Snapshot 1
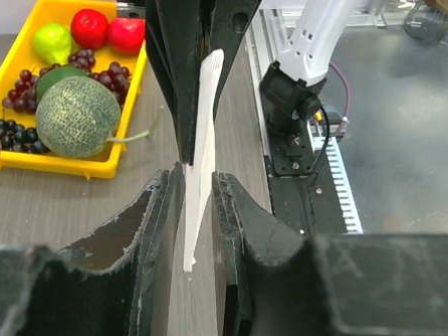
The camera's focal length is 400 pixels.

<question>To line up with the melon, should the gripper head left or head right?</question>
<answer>left</answer>
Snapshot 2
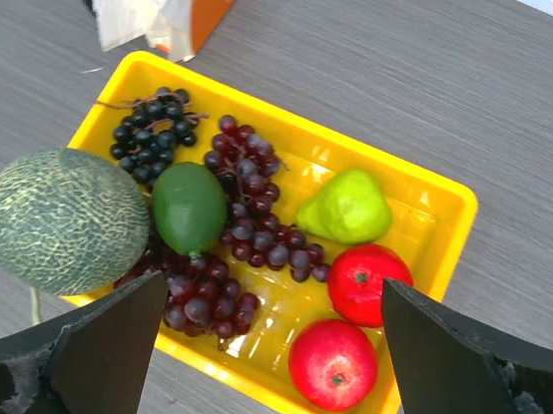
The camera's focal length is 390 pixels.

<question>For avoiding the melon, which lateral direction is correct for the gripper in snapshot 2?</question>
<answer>right</answer>
